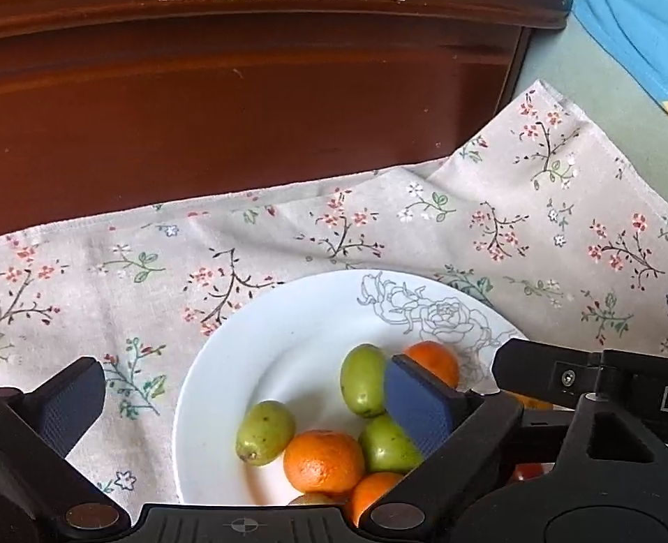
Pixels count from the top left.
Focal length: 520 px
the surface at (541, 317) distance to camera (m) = 0.313
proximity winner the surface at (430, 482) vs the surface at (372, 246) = surface at (430, 482)
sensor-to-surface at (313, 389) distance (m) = 0.248
